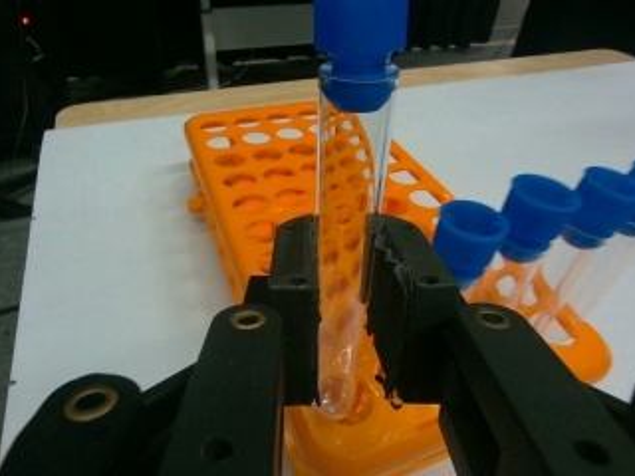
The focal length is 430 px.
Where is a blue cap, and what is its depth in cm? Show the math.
Location: (540, 205)
Edge pixels: (522, 261), (551, 179)
Size in the image = sqrt((551 - 522)^2 + (261 - 179)^2) = 87 px
True size ≈ 2.2 cm
Depth = focal length * true size / size in the image = 430 * 2.2 / 87 = 10.9 cm
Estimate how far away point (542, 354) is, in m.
0.063
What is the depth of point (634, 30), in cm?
111.8
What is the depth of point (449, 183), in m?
0.330
